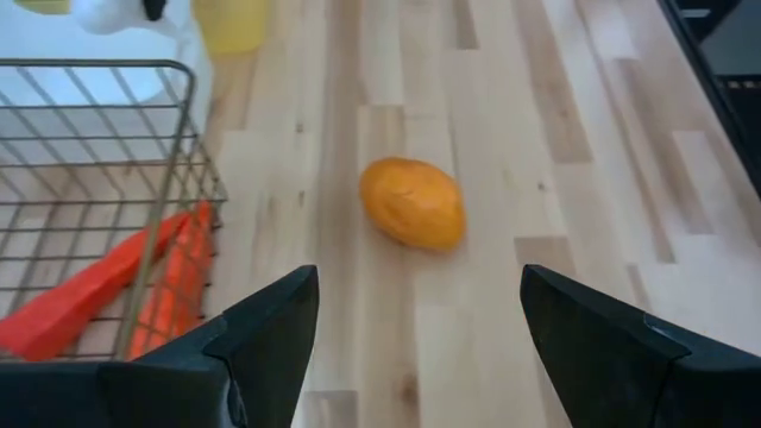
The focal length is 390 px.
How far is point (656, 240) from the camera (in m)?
0.324
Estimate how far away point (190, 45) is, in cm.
33.7
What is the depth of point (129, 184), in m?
0.342
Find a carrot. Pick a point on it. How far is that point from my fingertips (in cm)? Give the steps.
Where the fingertips would meet: pixel (419, 284), depth ≈ 11.0 cm
Carrot: pixel (178, 290), depth ≈ 27.1 cm
Ahead = object depth - fingertip depth = 27.1 - 11.0 = 16.1 cm
Right of the fingertips ≈ -15.5 cm
Down from the fingertips ≈ 3.3 cm
Total distance = sqrt(ahead^2 + right^2 + down^2) = sqrt(16.1^2 + (-15.5)^2 + 3.3^2) = 22.6 cm
